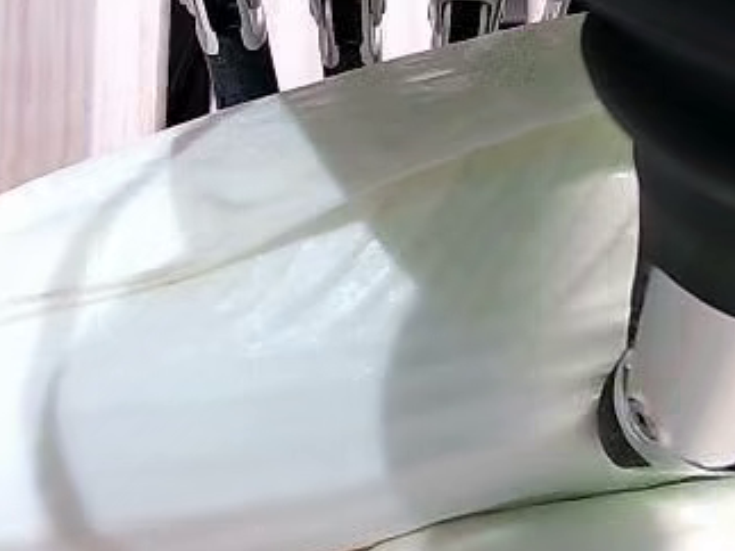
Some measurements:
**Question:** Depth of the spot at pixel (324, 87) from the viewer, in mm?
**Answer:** 114

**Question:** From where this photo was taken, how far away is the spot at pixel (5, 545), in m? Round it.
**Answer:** 0.12

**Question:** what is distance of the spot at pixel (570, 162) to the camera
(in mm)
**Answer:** 103

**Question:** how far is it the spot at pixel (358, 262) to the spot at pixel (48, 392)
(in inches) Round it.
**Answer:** 2

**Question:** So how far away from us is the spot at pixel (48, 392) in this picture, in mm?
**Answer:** 112

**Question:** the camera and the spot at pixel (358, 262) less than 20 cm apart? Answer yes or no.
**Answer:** Yes

